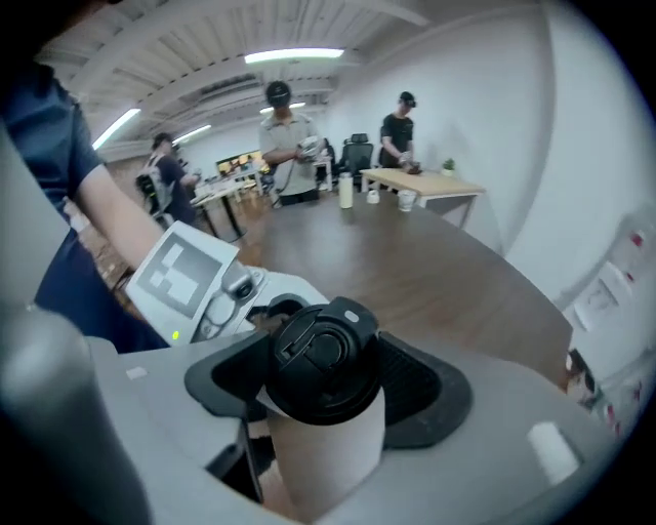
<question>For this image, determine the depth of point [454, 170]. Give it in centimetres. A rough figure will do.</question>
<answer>Close to 126 centimetres.</answer>
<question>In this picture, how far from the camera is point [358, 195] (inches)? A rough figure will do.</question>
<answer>Point [358, 195] sits about 35 inches away.</answer>
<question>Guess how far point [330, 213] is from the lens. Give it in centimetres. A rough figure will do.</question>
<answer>Somewhere near 73 centimetres.</answer>
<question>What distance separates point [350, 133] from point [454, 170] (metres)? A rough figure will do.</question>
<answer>Close to 2.63 metres.</answer>
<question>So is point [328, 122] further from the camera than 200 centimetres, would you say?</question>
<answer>Yep</answer>
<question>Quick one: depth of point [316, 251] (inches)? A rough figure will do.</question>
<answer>Around 20 inches.</answer>
